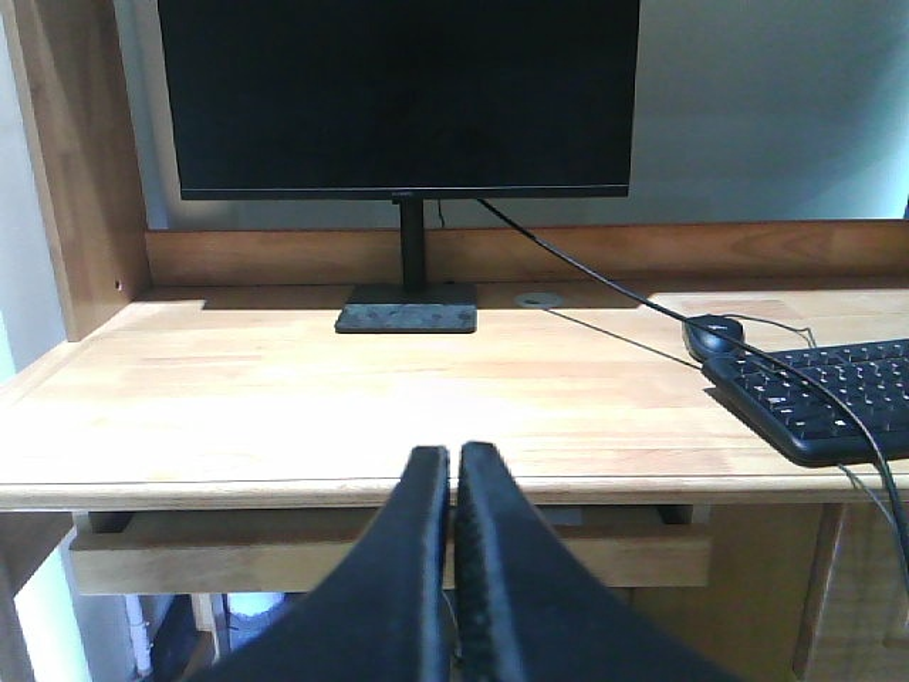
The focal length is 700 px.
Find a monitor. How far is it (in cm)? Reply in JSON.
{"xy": [398, 93], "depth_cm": 79.9}
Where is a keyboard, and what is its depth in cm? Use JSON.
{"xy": [884, 391], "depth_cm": 61.0}
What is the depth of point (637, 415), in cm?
63.3
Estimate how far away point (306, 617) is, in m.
0.069
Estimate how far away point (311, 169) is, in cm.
82.9
